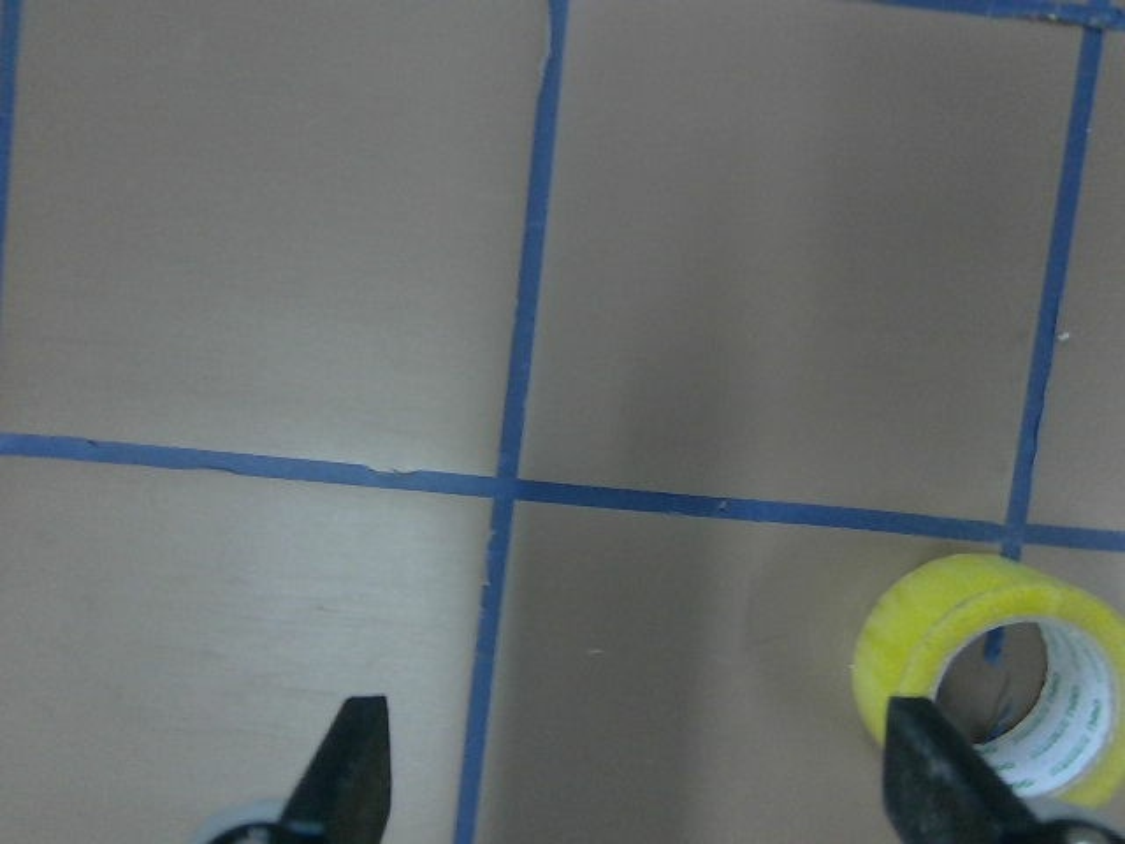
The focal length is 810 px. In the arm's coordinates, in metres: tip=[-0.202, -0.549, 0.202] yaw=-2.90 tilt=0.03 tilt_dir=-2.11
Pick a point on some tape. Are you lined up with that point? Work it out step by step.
Tape: pixel (1064, 751)
Where the gripper would land: (586, 518)
Error right in the picture ≈ 0.207 m
Error up in the picture ≈ -0.105 m
Picture right, in the arm's axes = (cos(yaw), sin(yaw)) = (cos(-2.90), sin(-2.90)) = (-0.971, -0.239)
Picture up, in the arm's axes = (-sin(yaw), cos(yaw)) = (0.239, -0.971)
Move = error right × picture right + error up × picture up = 0.207 × (-0.971, -0.239) + (-0.105) × (0.239, -0.971) = (-0.226, 0.052) m
Target = tip + move = (-0.202, -0.549) + (-0.226, 0.052) = (-0.428, -0.497) m
Distance to move = √((-0.226)² + 0.052²) = 0.232 m
Lined up (within 0.02 m)? 0.232 ≥ 0.02, so no
